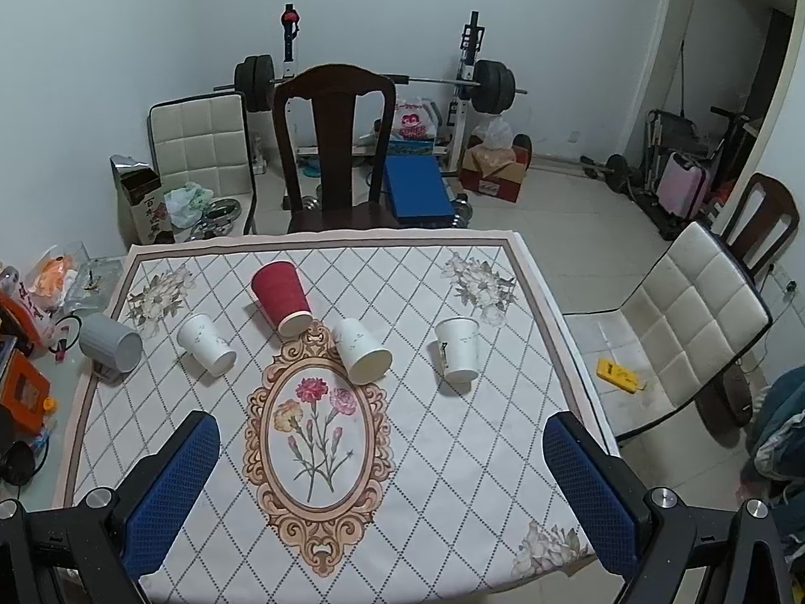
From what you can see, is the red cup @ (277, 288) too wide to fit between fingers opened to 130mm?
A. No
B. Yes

A

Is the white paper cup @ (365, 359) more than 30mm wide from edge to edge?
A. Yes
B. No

A

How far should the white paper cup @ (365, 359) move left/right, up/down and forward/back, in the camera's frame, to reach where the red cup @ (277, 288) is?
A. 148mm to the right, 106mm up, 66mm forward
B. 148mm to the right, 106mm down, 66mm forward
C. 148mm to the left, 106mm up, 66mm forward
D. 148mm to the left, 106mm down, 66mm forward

C

